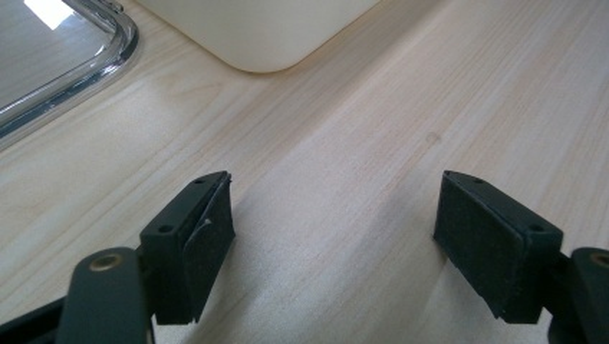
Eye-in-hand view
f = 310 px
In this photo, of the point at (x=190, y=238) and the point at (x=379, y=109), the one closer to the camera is the point at (x=190, y=238).
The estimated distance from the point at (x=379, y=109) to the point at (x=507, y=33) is 3.5 in.
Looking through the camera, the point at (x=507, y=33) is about 6.3 in away.
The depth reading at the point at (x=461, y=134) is 5.0 in.
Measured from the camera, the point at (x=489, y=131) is 5.0 in away.
